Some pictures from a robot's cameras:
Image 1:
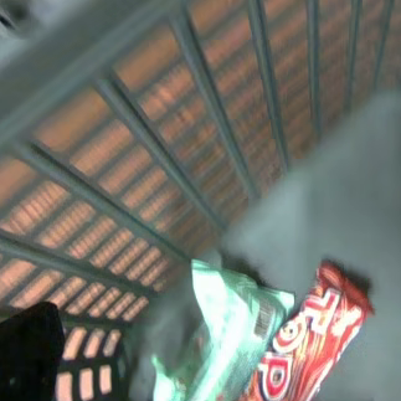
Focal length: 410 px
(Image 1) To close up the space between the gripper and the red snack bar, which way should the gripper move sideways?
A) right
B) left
A) right
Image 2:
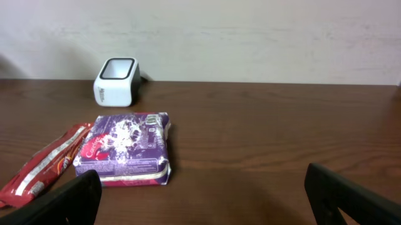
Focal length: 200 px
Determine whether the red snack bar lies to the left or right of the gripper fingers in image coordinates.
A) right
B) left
B) left
